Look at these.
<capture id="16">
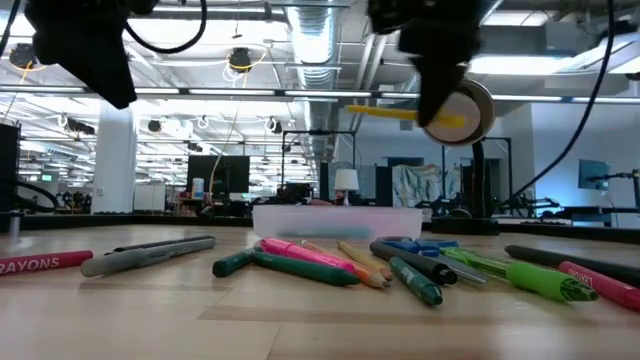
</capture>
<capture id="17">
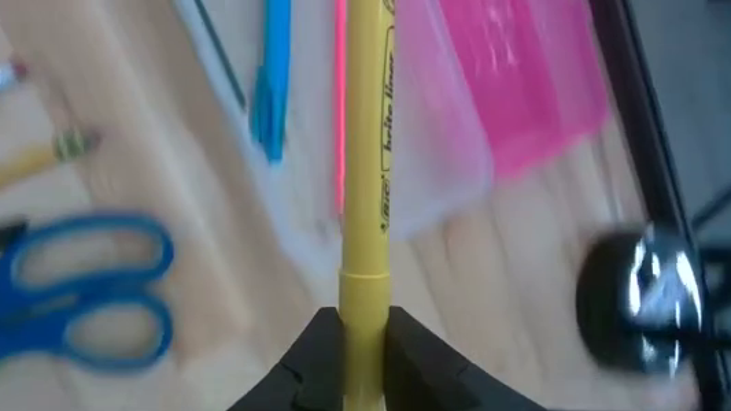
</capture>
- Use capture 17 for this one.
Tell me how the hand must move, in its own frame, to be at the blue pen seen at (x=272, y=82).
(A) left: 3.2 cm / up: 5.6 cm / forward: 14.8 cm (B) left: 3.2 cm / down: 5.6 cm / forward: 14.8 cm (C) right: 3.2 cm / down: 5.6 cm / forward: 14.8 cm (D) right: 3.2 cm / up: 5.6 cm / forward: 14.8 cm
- A
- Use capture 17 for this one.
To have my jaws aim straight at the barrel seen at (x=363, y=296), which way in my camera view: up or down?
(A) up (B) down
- A
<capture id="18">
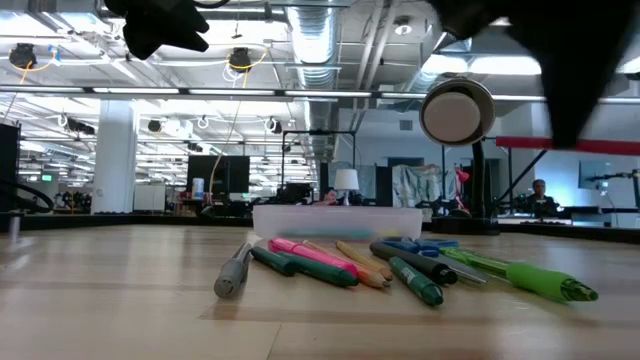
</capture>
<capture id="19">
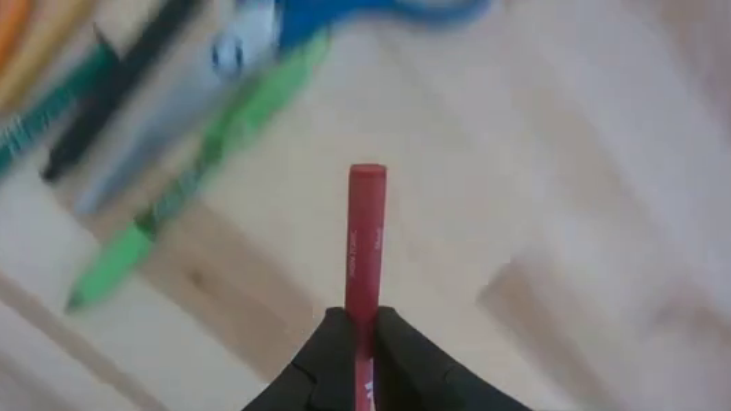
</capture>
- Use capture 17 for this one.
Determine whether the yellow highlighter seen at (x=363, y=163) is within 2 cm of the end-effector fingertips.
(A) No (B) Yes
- A
